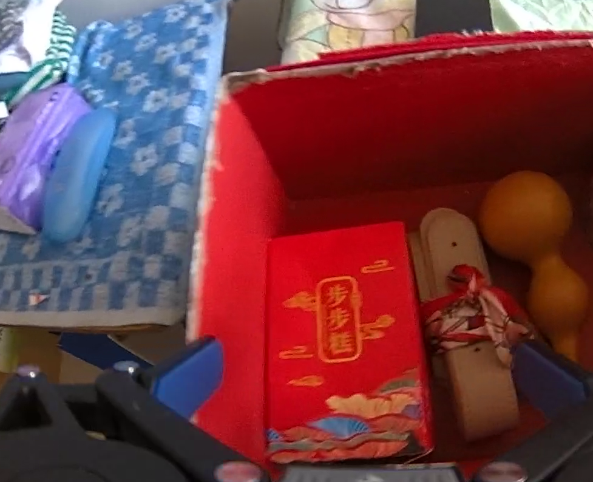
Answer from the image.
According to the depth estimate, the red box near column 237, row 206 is 0.22 m from the camera.
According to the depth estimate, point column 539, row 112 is 0.22 m from the camera.
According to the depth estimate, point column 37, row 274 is 0.39 m from the camera.
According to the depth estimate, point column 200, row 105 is 0.42 m from the camera.
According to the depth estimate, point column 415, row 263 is 0.25 m from the camera.
